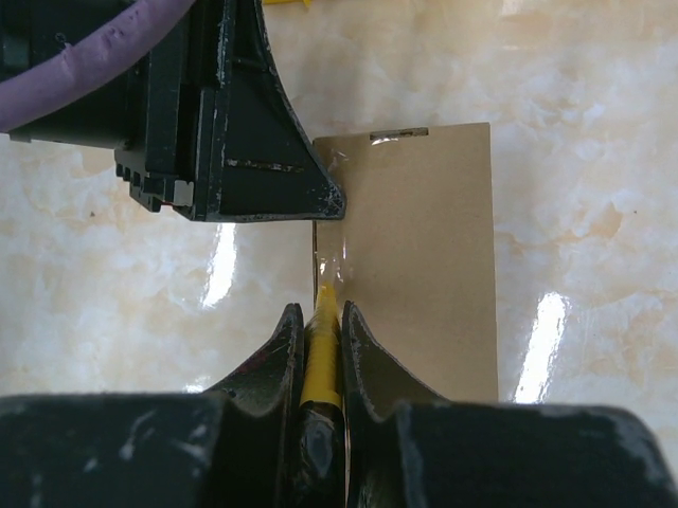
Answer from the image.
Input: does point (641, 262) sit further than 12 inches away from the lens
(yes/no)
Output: No.
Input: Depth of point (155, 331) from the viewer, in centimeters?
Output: 29.7
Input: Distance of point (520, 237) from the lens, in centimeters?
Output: 25.0
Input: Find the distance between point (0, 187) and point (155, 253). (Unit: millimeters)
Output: 149
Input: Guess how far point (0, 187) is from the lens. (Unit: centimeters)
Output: 32.6
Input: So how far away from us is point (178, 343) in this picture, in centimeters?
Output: 29.3
